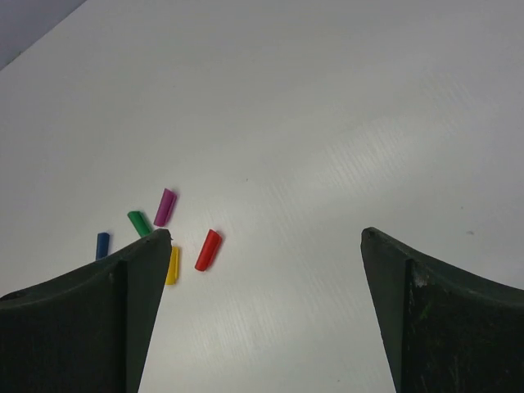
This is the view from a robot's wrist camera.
> Does forward motion of 0.036 metres put the gripper's fingertips on the near side of the point level with the red cap at (211, 245)? (yes/no)
Yes.
> In this photo, is the purple cap at (168, 200) on the right or the left side of the gripper?
left
> In the camera view, which horizontal direction from the gripper is the red cap at (211, 245) in?
left
